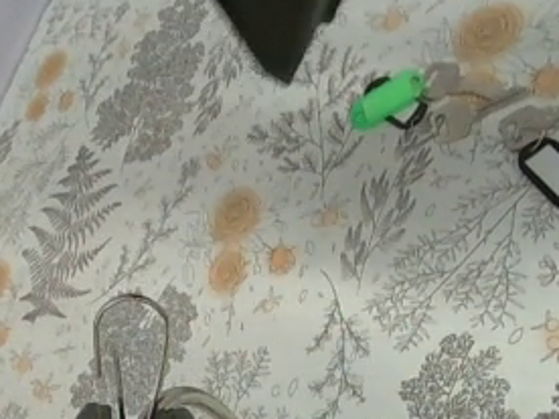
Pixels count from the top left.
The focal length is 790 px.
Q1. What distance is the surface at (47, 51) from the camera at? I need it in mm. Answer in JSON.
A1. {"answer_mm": 748}

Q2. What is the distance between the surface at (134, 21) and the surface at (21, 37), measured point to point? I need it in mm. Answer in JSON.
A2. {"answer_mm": 169}

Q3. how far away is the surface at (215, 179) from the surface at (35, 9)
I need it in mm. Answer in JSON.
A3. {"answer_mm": 373}

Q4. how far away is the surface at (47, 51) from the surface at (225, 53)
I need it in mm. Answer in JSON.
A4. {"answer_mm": 228}

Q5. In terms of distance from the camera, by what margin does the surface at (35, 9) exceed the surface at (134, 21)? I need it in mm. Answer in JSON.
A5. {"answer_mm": 111}

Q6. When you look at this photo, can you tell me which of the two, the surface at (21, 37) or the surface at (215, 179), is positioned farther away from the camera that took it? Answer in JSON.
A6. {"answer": "surface at (21, 37)"}

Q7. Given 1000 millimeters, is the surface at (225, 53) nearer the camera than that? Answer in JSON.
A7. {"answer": true}

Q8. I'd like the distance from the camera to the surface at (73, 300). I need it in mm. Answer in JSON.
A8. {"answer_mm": 568}

